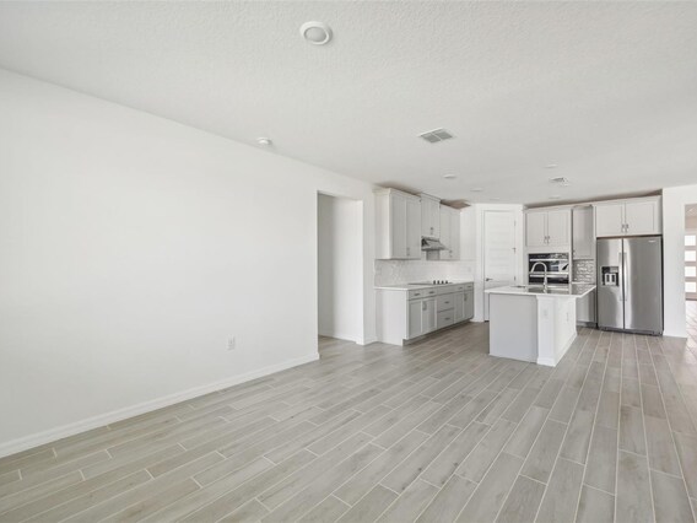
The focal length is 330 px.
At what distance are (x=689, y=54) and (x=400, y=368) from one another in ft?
11.4

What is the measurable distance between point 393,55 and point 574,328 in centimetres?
515

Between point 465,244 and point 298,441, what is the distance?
19.1 feet

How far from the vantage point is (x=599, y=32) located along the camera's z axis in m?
1.75

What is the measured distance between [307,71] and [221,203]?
1.70 metres

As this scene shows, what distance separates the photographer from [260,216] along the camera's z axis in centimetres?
372

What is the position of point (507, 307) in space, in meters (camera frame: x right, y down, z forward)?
(2.11, 0.61, 4.28)

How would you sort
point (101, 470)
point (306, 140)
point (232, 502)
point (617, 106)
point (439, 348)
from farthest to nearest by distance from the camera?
1. point (439, 348)
2. point (306, 140)
3. point (617, 106)
4. point (101, 470)
5. point (232, 502)

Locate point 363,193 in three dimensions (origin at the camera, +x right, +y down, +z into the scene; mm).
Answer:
(245, -1037, 5021)

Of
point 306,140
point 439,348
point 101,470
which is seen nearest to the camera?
point 101,470

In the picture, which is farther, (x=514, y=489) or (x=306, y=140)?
(x=306, y=140)

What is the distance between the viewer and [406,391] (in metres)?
3.20

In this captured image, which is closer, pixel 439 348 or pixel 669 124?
pixel 669 124

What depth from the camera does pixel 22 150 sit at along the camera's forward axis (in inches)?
93.1

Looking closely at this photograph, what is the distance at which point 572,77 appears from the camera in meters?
2.18

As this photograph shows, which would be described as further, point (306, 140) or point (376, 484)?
point (306, 140)

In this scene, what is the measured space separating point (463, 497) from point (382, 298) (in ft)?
11.8

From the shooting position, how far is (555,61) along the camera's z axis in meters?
2.01

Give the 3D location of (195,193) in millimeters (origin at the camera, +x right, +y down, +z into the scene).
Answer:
(-1442, -648, 3206)

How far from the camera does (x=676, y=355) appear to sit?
13.8 ft

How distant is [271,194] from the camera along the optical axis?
382 cm

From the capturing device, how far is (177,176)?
3.09m

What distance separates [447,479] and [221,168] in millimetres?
3236
